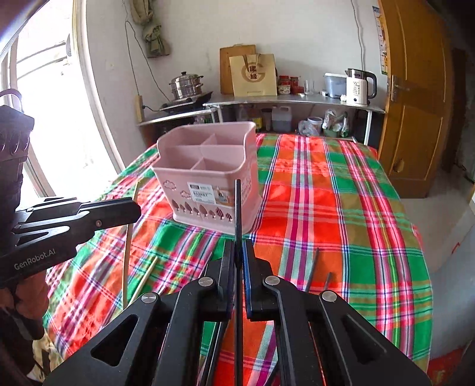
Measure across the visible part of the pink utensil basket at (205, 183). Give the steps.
True size ≈ 17.3 cm
Edges: (201, 124), (210, 229)
Size in pixels = √((210 - 201)² + (229 - 124)²) = 105 px
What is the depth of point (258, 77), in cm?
105.6
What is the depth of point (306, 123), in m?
1.283
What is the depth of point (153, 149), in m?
0.614
